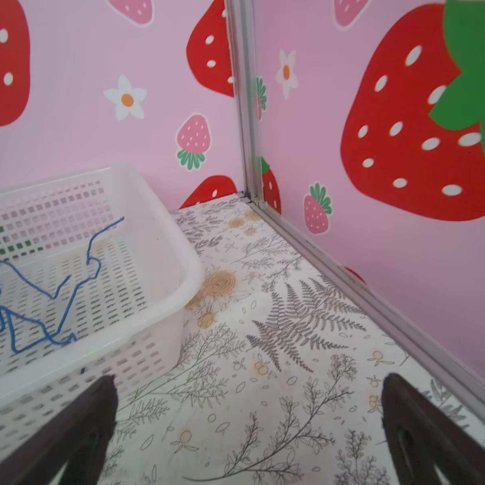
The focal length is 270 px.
> If I wanted my jaws lined up with the white basket at 42,221, how far would I slide sideways? Tell me briefly.
0.300 meters to the left, more or less.
> Along the approach axis, how far is the white basket at 42,221 ahead of the jaws? Tell me briefly.
Roughly 0.307 meters ahead of the tips.
